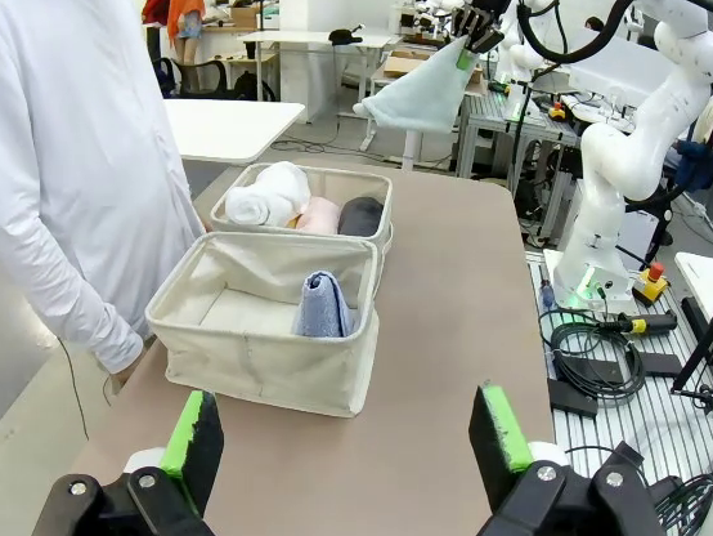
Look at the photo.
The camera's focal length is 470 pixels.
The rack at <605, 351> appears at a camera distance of 900 mm.
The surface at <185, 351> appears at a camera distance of 565 mm.
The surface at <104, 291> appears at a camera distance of 680 mm.
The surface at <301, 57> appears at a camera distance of 3796 mm.
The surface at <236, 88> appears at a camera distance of 3652 mm.
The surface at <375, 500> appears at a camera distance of 491 mm.
